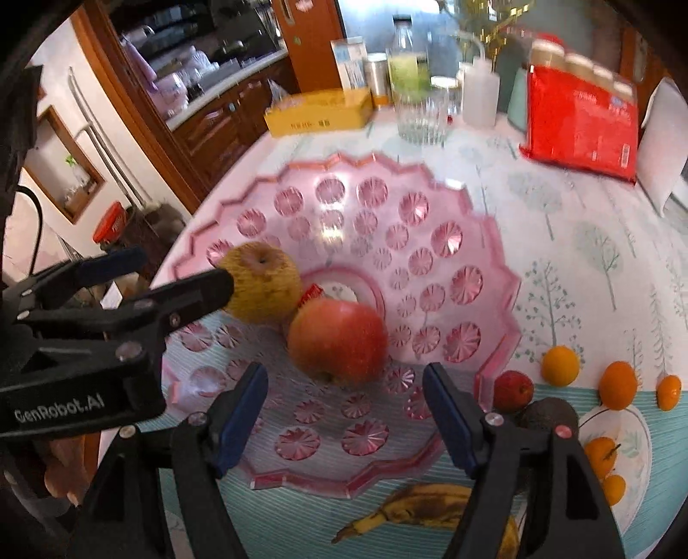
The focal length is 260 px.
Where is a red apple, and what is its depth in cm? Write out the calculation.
Position in the image: (335, 340)
Edges: (288, 333), (386, 349)
Span in the image = √((386 - 288)² + (349 - 333)²) = 99 px
Physical span ≈ 6.3 cm
Distance from the camera = focal length × physical span / span in the image = 260 × 6.3 / 99 = 16.5 cm
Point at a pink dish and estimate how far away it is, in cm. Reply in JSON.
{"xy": [373, 225], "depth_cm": 24.1}
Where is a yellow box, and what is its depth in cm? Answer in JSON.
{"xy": [330, 109], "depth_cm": 35.7}
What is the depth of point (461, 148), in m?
0.32
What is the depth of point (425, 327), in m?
0.19
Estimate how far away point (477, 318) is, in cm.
15.4
